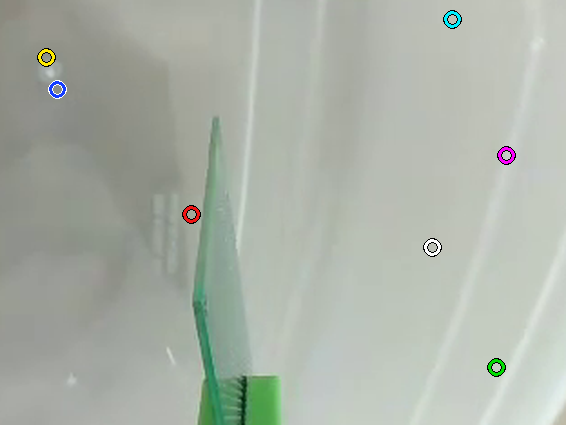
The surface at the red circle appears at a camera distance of 20.4 cm.
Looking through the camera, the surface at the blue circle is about 16.5 cm away.
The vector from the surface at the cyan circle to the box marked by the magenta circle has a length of 3.7 cm.
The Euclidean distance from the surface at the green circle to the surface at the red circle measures 10.2 cm.
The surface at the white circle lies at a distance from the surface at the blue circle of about 11.2 cm.
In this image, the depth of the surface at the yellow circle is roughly 15.8 cm.
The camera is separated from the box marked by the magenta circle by 15.4 cm.
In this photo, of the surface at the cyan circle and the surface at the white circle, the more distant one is the surface at the white circle.
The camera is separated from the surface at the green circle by 16.7 cm.
